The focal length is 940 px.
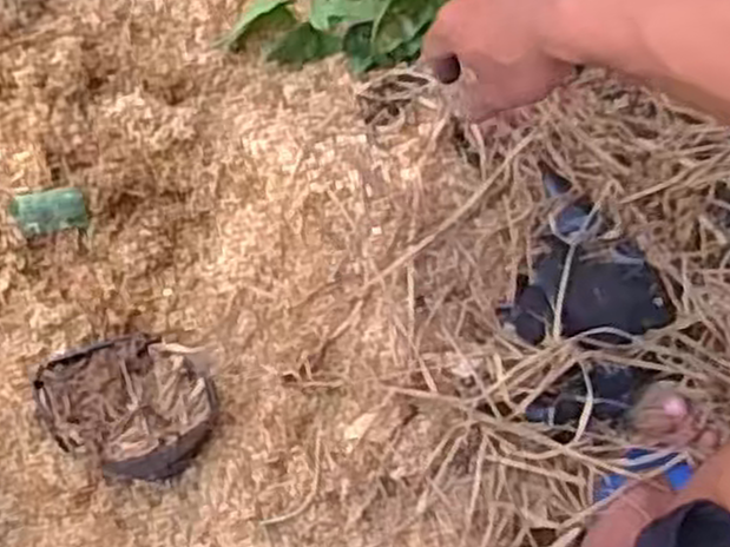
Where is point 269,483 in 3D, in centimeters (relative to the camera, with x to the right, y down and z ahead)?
(-7.5, 16.4, 72.8)

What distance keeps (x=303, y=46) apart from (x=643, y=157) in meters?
0.318

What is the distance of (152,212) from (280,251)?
0.359 feet

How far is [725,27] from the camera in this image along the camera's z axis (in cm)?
40.3

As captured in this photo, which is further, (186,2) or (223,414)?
(186,2)

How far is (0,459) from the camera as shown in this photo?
0.721m

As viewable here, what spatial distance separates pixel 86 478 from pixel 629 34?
518 millimetres

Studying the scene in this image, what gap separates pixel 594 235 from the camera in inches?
28.20

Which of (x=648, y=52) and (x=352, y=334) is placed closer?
(x=648, y=52)

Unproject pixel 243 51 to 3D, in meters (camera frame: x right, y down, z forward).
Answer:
(-0.112, -0.205, 0.872)

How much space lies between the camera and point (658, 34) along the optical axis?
42.6cm

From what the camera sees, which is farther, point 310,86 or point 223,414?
point 310,86

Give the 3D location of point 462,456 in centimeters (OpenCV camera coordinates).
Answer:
(7.6, 14.4, 73.8)

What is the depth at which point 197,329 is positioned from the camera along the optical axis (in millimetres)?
793

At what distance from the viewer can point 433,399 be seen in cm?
71.3

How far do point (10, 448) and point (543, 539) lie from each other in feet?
1.384

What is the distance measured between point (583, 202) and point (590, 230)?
0.028m

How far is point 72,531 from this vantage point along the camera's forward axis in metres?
0.726

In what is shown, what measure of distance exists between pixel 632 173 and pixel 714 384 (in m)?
0.181

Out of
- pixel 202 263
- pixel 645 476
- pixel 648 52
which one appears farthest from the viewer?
pixel 202 263

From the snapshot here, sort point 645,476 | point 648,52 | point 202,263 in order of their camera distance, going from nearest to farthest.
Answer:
point 648,52, point 645,476, point 202,263

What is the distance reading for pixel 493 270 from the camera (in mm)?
747

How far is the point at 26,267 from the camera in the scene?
730 mm
